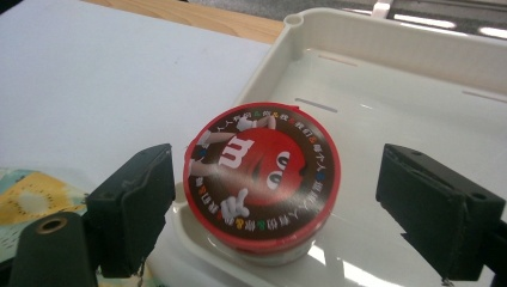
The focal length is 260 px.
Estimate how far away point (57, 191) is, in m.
0.177
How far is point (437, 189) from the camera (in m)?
0.068
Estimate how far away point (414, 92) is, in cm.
20.4
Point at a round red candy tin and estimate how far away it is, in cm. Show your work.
Location: (289, 162)
Edges: (215, 236), (310, 116)
Apparent size = √((310 − 215)² + (236 − 116)²) = 153 px
True size ≈ 7.1 cm
Depth = focal length × true size / apparent size = 260 × 7.1 / 153 = 12.1 cm
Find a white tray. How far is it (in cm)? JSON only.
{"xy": [399, 85], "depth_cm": 20.9}
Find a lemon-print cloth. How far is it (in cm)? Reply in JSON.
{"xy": [36, 195], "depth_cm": 17.0}
